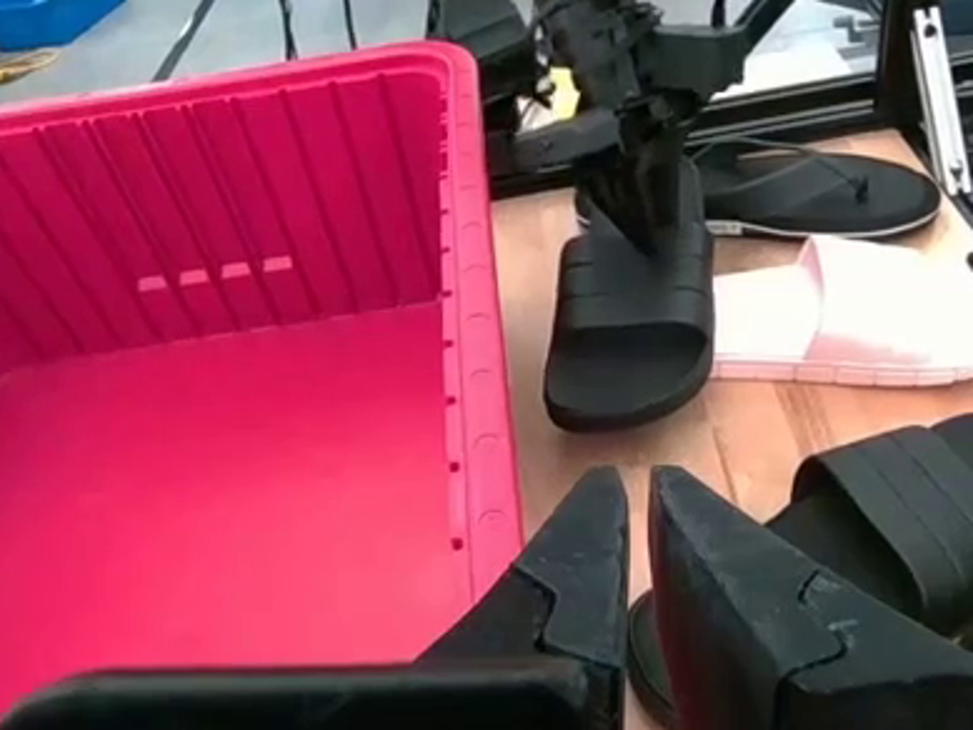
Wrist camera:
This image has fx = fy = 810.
Looking through the wrist camera, the vertical separation between the gripper's forward line and the flip-flop at pixel (x=929, y=508) is 15 cm down.
For alignment with the pale pink slide, the direction of travel is right.
From the hand's current position, the flip-flop at pixel (x=929, y=508) is to the right.
